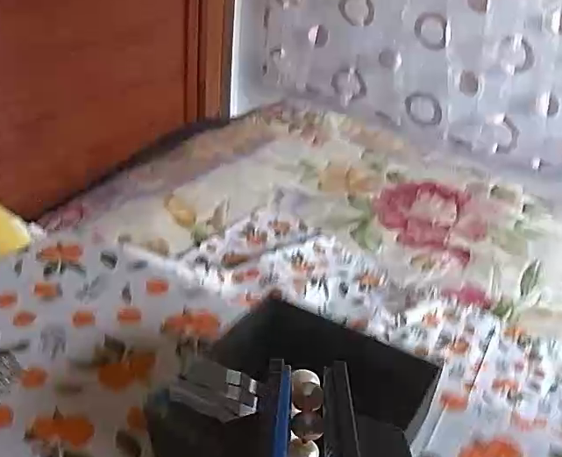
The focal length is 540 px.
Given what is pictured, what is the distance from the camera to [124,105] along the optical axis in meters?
1.223

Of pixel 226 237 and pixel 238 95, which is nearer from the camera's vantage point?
pixel 226 237

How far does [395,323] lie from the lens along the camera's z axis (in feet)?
2.632

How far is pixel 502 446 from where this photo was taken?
1.038 feet

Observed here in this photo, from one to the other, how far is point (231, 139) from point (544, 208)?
787 mm

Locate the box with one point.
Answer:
(354, 365)

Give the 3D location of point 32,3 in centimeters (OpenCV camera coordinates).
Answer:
(-48.0, -43.4, 89.8)

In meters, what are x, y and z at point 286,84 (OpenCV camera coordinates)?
(0.020, -0.641, 2.355)

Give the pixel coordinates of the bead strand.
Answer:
(306, 444)

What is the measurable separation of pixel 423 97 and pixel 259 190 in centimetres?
118.9

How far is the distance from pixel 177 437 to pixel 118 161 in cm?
109.1

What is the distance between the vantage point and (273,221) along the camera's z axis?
1.077 m

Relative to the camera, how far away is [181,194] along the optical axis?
1.045 m

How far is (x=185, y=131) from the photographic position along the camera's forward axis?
1416mm

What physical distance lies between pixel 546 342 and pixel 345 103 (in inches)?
64.03

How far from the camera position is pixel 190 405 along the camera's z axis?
28.6 cm

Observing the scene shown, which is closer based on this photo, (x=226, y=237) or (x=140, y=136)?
(x=226, y=237)

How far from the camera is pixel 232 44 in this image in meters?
2.379

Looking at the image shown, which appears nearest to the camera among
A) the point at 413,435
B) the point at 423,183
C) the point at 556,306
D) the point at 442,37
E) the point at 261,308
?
the point at 413,435
